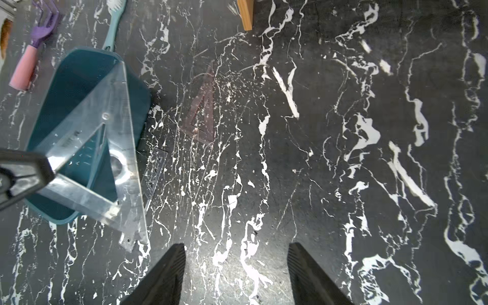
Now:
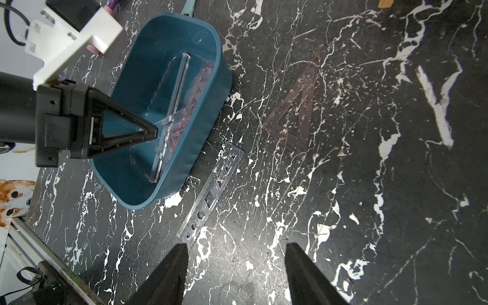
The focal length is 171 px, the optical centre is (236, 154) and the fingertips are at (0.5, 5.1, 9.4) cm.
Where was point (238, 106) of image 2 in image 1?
[159, 116]
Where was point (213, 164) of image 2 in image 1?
[144, 169]
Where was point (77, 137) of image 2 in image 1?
out of view
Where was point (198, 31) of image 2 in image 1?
[109, 60]
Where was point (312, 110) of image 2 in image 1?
[213, 109]
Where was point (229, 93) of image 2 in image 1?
[150, 107]
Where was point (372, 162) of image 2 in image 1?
[256, 138]
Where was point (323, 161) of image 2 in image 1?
[226, 146]
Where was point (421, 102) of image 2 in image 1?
[278, 91]
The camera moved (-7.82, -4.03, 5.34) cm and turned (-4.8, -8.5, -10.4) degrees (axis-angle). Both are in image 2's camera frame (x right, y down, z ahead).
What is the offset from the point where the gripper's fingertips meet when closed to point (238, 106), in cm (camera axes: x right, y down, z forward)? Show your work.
In image 1: (159, 116)
Lens distortion: small
With the camera's turn undone = (159, 116) rotated by (4.8, 8.5, 10.4) degrees = (195, 92)
Disparity in x = 195 - 238 = -43 px
Pixels from centre = 195 - 236 = -41 px
Depth = (focal length * move right - pixels from centre * move ahead) / disparity = (171 * (-7.82) - (-41) * 5.34) / (-43) = (-1337.22 - (-218.94)) / (-43) = -1118.28 / (-43) = 26.0 cm
Right of the camera: about 0.3 cm
Down from the camera: about -6.8 cm
Offset = (right, down, depth) - fingertips = (0.3, -6.8, 26.0) - (0.5, 5.1, 9.4) = (-0.2, -11.9, 16.6) cm
Between the fingers? no
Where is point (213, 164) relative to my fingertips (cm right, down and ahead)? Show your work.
In image 1: (144, 169)
Lens distortion: small
With the camera's turn undone = (144, 169) rotated by (4.8, 8.5, 10.4) degrees = (175, 141)
Disparity in x = 175 - 213 = -38 px
Pixels from centre = 175 - 236 = -61 px
Depth = (focal length * move right - pixels from centre * move ahead) / disparity = (171 * (-7.82) - (-61) * 5.34) / (-38) = (-1337.22 - (-325.74)) / (-38) = -1011.48 / (-38) = 26.6 cm
Right of the camera: about -3.6 cm
Down from the camera: about 1.4 cm
Offset = (right, down, depth) - fingertips = (-3.6, 1.4, 26.6) - (0.5, 5.1, 9.4) = (-4.1, -3.7, 17.2) cm
Between the fingers? no
